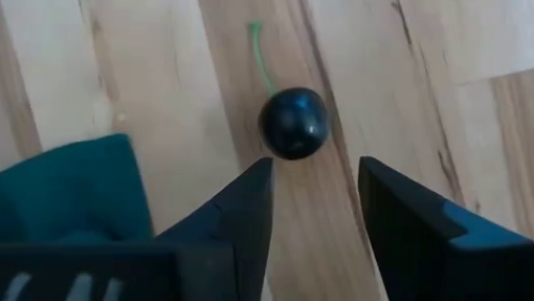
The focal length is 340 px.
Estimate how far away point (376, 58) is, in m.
0.127
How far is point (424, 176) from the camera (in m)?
0.128
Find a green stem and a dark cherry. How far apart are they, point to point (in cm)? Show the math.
Green stem: pixel (254, 26), depth ≈ 13.4 cm
Dark cherry: pixel (294, 124), depth ≈ 11.6 cm
Offset in the image plane ≈ 4.1 cm
Depth offset = 13.4 - 11.6 = 1.8 cm
Straight-line distance = sqrt(offset in the image plane^2 + depth offset^2) = sqrt(4.1^2 + 1.8^2) = 4.5 cm
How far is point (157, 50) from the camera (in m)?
0.141
